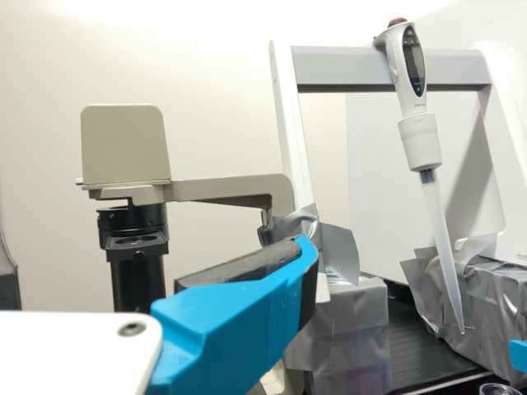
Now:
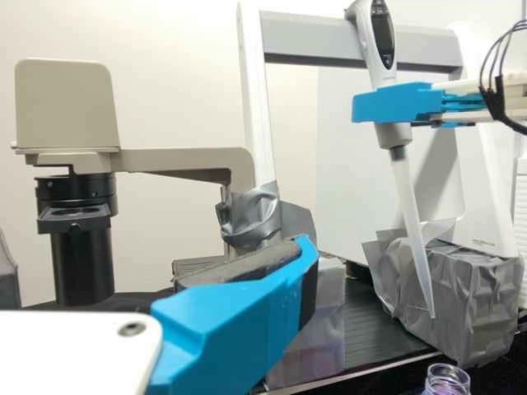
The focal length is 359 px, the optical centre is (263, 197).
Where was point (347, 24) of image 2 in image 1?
[377, 51]
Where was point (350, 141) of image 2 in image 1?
[381, 161]
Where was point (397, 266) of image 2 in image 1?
[439, 284]
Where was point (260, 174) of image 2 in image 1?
[299, 198]
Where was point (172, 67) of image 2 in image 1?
[203, 98]
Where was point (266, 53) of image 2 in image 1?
[299, 84]
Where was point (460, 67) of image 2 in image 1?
[489, 85]
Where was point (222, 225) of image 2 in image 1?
[265, 248]
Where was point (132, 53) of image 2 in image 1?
[166, 88]
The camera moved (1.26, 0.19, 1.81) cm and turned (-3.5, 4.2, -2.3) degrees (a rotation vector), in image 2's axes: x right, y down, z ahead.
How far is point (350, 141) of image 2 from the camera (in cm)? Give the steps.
Match in image 1: (381, 161)
Lens distortion: small
With the camera's turn undone = (381, 161) rotated by (3.5, -4.2, 2.3) degrees = (355, 144)
Shift in x = 355 - 350 = 5 px, too small to triangulate
Depth by eye: about 65.1 cm
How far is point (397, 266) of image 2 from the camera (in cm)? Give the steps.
Match in image 1: (439, 284)
Lens distortion: small
With the camera's turn undone = (439, 284) rotated by (3.5, -4.2, 2.3) degrees = (402, 265)
Shift in x = 402 - 397 = 5 px, too small to triangulate
Depth by eye: about 50.5 cm
